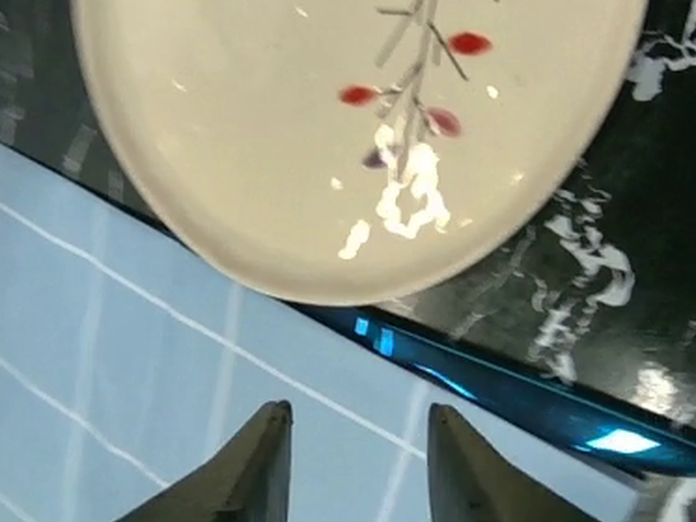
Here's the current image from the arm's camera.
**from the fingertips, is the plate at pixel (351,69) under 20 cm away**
yes

